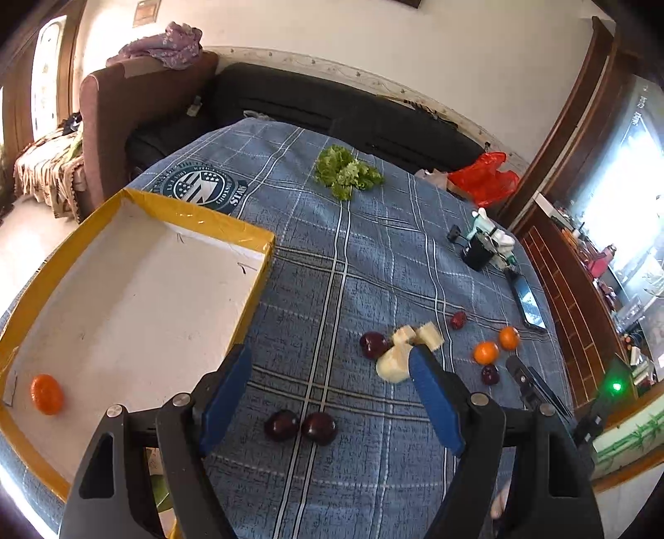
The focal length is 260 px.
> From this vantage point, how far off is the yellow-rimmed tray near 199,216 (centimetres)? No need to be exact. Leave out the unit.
26
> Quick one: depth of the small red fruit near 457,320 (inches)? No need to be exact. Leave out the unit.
12
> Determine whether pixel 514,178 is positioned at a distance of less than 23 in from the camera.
no
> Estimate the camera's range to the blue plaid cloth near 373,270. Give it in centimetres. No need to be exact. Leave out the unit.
34
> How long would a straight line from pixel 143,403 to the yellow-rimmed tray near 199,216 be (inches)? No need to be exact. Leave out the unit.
8
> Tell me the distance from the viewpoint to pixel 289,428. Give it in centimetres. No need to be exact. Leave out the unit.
17
